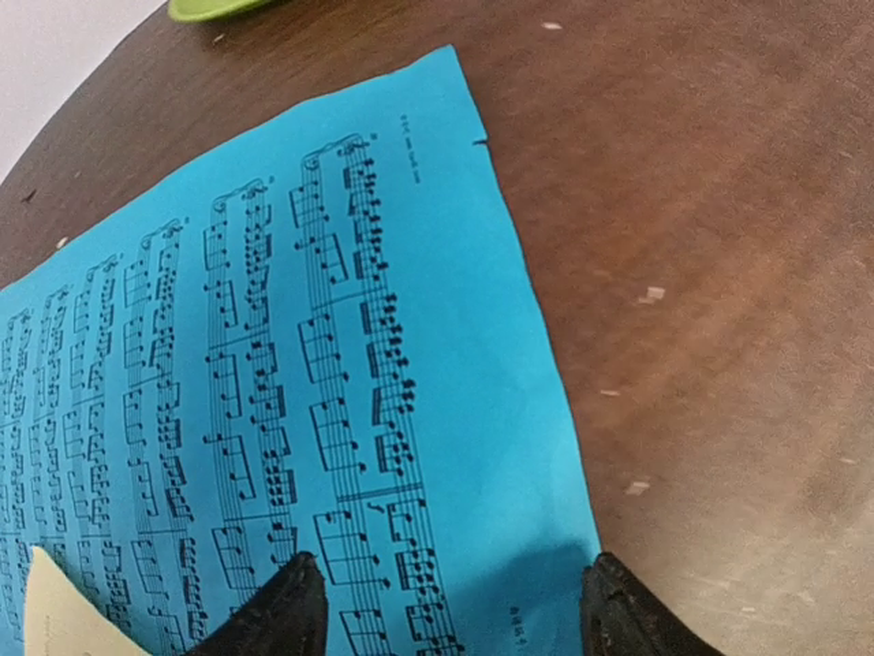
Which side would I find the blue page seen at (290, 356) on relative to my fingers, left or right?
It's left for the blue page seen at (290, 356).
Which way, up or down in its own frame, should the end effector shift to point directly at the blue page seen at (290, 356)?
Shift up.
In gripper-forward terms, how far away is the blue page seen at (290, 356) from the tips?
About 52 mm along the axis.
